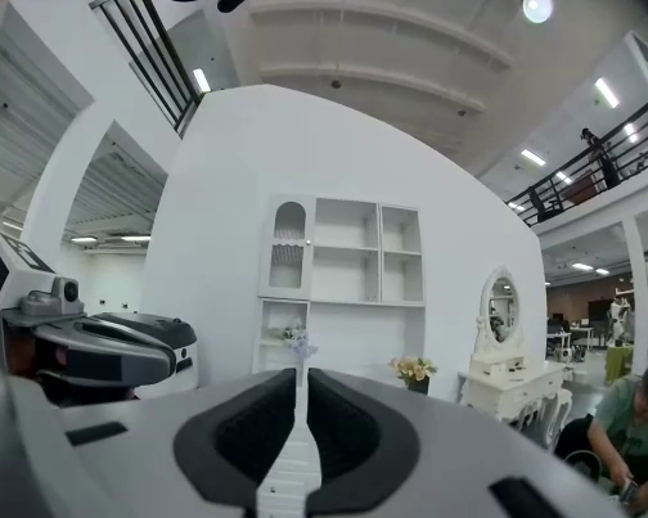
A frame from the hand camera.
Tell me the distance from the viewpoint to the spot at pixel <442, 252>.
approximately 149 centimeters
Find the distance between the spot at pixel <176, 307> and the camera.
approximately 121 centimeters
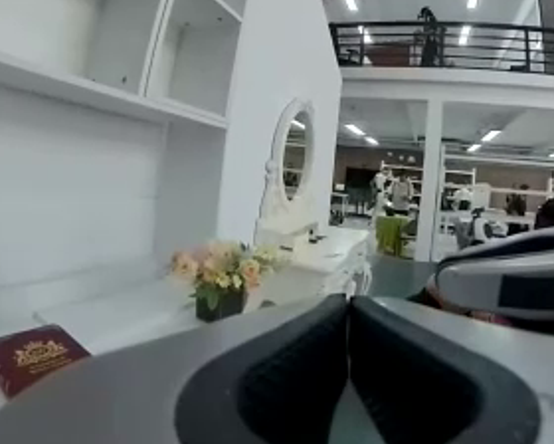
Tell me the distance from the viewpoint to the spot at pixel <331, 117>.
approximately 238 centimeters
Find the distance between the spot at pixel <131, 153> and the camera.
approximately 86 centimeters
